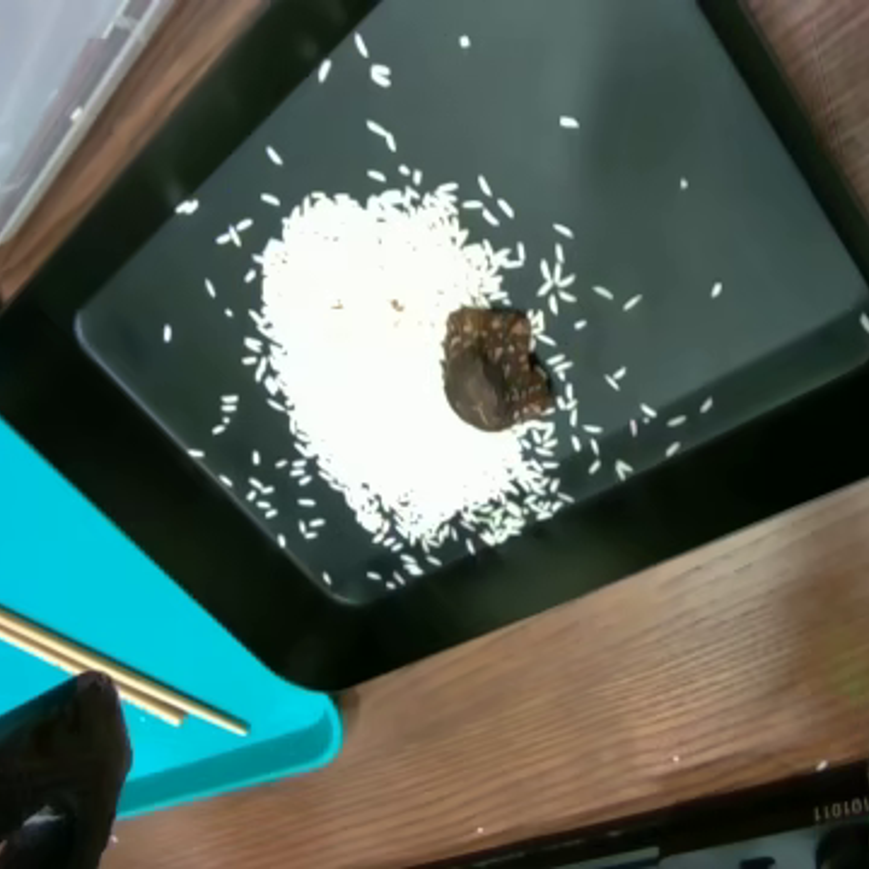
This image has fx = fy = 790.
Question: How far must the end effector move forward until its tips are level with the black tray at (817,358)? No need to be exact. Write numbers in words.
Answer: one hundred fifty-six millimetres

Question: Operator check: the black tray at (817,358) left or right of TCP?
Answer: right

